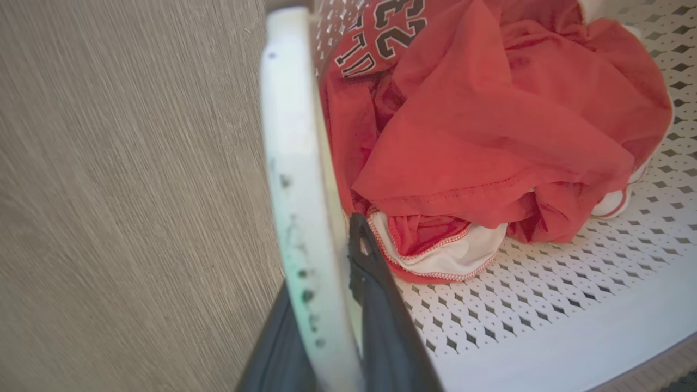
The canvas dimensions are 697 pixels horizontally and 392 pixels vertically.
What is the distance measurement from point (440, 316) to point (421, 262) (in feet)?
0.114

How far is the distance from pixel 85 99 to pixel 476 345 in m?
0.316

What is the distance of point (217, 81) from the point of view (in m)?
0.211

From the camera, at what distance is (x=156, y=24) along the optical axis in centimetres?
18.9

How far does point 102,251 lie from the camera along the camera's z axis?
23.2 cm

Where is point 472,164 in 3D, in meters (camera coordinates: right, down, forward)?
(0.069, -0.012, 0.146)

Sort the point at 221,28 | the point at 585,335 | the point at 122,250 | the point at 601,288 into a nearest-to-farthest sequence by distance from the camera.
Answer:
1. the point at 585,335
2. the point at 601,288
3. the point at 221,28
4. the point at 122,250

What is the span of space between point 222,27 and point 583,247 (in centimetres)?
31.6

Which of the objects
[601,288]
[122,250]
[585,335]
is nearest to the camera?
[585,335]

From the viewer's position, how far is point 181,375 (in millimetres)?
292

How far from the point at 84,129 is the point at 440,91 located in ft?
0.853

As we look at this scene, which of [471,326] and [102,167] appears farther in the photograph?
[102,167]

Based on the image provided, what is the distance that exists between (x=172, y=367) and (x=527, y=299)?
0.358m

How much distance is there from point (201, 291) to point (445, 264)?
0.235 metres

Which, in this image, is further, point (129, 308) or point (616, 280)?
point (129, 308)

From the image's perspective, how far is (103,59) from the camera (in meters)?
0.189

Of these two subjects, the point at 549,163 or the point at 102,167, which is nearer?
the point at 549,163

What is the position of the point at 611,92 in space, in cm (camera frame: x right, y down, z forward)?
(16.2, -5.7, 15.5)

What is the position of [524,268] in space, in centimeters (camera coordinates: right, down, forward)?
(12.6, 5.8, 18.5)

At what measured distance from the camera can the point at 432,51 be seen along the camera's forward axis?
0.123 meters

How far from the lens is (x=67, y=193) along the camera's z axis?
0.211 metres

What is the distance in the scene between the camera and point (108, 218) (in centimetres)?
22.4

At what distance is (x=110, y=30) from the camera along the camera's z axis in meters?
0.184
